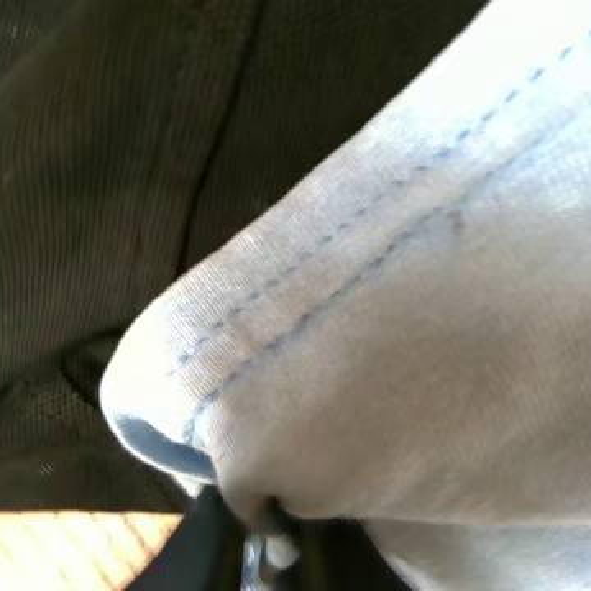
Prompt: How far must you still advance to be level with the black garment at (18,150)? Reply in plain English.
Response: About 2.3 centimeters, forward only.

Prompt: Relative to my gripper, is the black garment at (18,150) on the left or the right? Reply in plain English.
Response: Confirmed: left.

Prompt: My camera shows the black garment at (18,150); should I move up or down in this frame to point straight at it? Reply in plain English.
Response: Looks like up.

